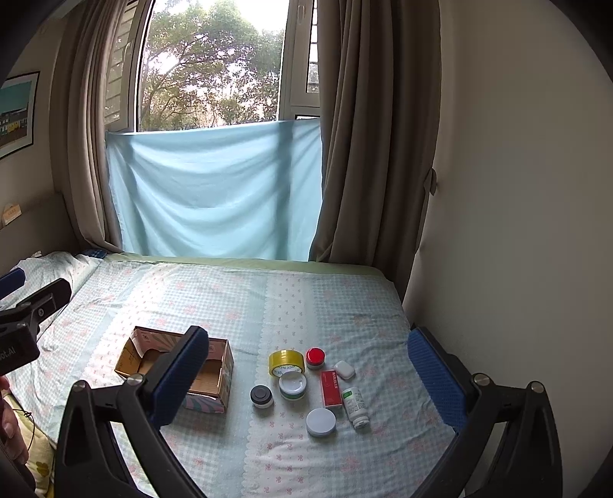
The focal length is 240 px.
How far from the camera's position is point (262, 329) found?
73.7cm

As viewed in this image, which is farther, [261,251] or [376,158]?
[261,251]

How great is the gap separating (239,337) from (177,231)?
863mm

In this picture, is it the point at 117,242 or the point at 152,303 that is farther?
the point at 117,242

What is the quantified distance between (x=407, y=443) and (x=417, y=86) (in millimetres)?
1200

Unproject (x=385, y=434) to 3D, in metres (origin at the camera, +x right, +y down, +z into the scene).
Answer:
(0.194, 0.423, 0.442)

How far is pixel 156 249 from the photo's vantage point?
4.193 ft

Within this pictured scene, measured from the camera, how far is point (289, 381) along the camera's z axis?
1.764 feet

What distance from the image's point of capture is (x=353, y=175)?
856 millimetres

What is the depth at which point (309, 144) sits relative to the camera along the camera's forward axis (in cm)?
101.0

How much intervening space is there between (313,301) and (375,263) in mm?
436

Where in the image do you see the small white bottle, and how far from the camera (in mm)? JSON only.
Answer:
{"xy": [356, 402], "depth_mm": 493}

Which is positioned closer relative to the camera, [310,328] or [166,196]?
[310,328]

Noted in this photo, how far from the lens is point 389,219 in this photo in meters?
1.003

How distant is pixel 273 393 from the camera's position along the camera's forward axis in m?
0.552

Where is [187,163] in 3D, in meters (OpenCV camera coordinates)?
(-0.624, -0.512, 1.030)

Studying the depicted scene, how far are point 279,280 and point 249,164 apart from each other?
58.7 cm

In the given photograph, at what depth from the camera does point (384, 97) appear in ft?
2.300
